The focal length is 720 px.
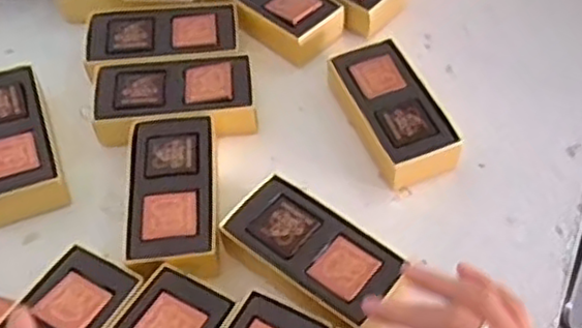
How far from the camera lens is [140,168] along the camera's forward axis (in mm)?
491

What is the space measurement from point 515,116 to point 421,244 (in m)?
0.146

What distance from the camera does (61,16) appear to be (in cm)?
62.0

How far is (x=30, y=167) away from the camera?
0.499 meters

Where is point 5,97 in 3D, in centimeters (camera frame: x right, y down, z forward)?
(-20.2, -4.7, 53.3)

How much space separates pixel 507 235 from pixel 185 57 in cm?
27.2

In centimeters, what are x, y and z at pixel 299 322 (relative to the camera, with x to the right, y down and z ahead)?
(0.5, 9.2, 41.8)

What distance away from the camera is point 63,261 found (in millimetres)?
452

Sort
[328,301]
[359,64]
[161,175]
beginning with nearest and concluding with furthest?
1. [328,301]
2. [161,175]
3. [359,64]

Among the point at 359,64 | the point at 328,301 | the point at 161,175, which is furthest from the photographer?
the point at 359,64

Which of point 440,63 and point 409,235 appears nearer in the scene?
point 409,235

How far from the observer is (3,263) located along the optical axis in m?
0.486

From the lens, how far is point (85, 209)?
0.515m

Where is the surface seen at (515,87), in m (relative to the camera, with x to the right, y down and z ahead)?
(0.185, -0.063, 0.576)

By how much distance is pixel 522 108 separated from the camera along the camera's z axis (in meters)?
0.557

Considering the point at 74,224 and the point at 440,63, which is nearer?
the point at 74,224

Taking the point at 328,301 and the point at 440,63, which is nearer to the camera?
the point at 328,301

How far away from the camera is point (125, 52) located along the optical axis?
56.0 cm

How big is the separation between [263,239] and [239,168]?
8.7 cm

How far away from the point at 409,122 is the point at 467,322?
0.176 metres

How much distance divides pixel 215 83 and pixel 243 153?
55 millimetres

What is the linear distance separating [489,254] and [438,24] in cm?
23.0

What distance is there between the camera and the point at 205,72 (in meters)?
0.542
